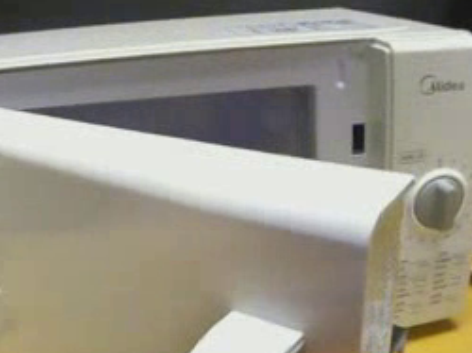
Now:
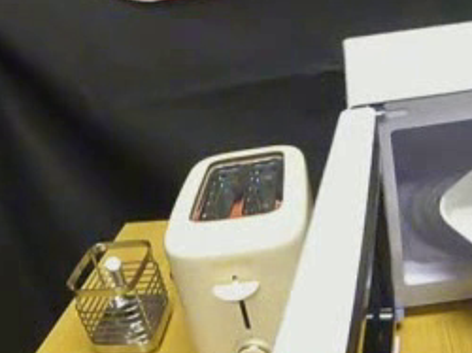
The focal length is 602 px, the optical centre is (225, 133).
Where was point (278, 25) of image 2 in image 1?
out of view
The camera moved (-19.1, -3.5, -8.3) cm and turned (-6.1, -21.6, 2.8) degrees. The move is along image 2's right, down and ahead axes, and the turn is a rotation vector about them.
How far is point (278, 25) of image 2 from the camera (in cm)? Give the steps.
In image 1: out of view, so can't triangulate
Estimated depth ≈ 79.0 cm
